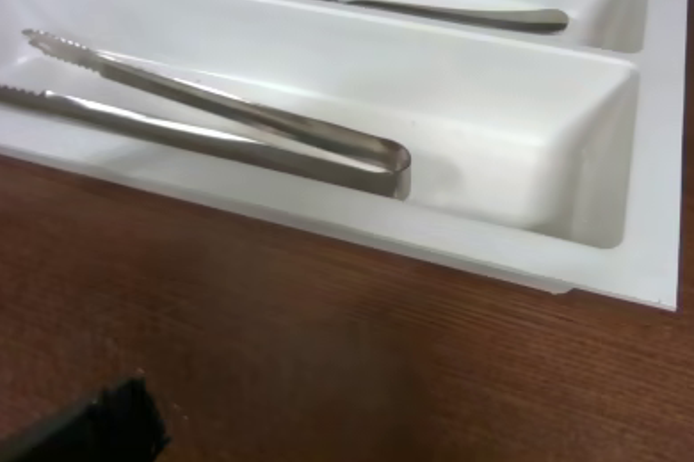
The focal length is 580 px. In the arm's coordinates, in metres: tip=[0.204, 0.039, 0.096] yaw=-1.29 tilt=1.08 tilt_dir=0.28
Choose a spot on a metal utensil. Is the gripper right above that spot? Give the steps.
Metal utensil: at (353, 160)
Where the gripper would land: below the picture
Error right in the picture ≈ -0.033 m
Error up in the picture ≈ 0.141 m
Picture right, in the arm's axes = (cos(yaw), sin(yaw)) = (cos(-1.29), sin(-1.29)) = (0.277, -0.961)
Picture up, in the arm's axes = (-sin(yaw), cos(yaw)) = (0.961, 0.277)
Move = error right × picture right + error up × picture up = -0.033 × (0.277, -0.961) + 0.141 × (0.961, 0.277) = (0.126, 0.071) m
Goal = tip + move = (0.204, 0.039) + (0.126, 0.071) = (0.330, 0.110) m
Length of the move = √(0.126² + 0.071²) = 0.145 m
Lined up (within 0.02 m)? 0.145 ≥ 0.02, so no
